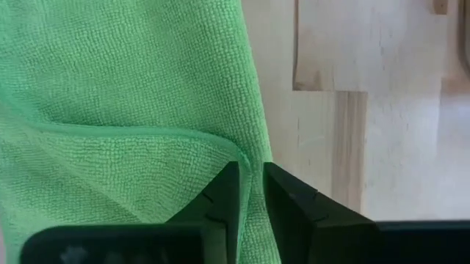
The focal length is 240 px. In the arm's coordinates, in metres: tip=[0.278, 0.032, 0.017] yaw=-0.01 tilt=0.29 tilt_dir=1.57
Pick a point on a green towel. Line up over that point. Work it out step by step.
Green towel: pixel (131, 106)
Where the gripper would land: (255, 168)
Offset right in the image ≈ -0.063 m
Offset up in the image ≈ 0.030 m
Image right, in the arm's axes = (cos(yaw), sin(yaw)) = (cos(-0.01), sin(-0.01)) = (1.000, -0.010)
Image up, in the arm's axes = (-sin(yaw), cos(yaw)) = (0.010, 1.000)
Move = offset right · image right + offset up · image up = -0.063 · (1.000, -0.010) + 0.030 · (0.010, 1.000) = (-0.063, 0.031) m
Target = tip + move = (0.278, 0.032) + (-0.063, 0.031) = (0.215, 0.063) m
Distance to move = √((-0.063)² + 0.031²) = 0.070 m
Lined up already (within 0.02 m)? 0.070 ≥ 0.02, so no
